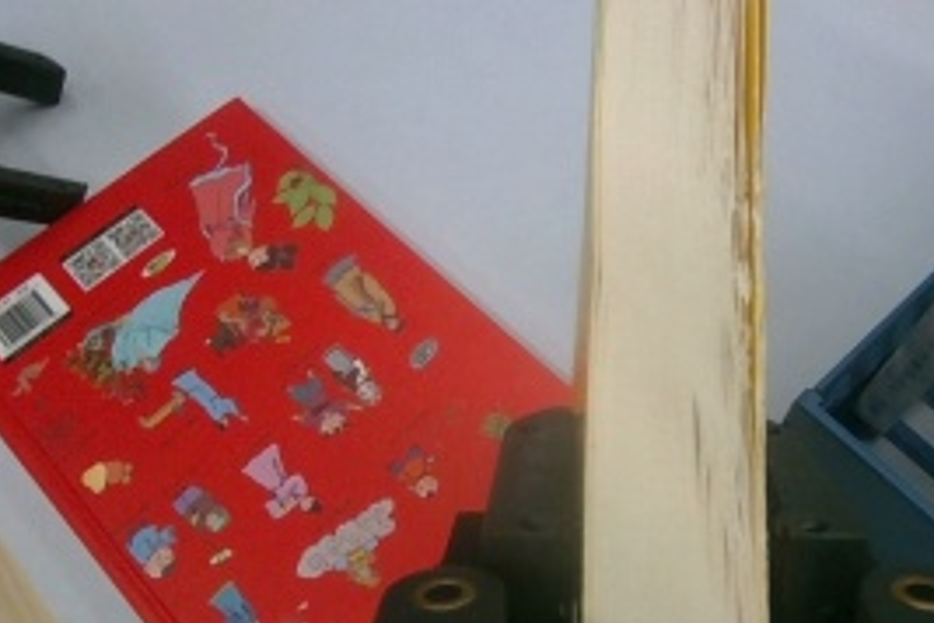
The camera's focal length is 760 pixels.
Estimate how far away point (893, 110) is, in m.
0.37
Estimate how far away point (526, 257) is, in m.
0.34
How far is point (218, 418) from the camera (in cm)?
30.6
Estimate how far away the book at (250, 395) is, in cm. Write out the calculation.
True size ≈ 17.5 cm
Edges: (78, 534), (422, 258)
Apparent size = √((422 - 78)² + (534 - 258)²) = 441 px
Distance from the camera = focal length × true size / apparent size = 760 × 17.5 / 441 = 30.2 cm
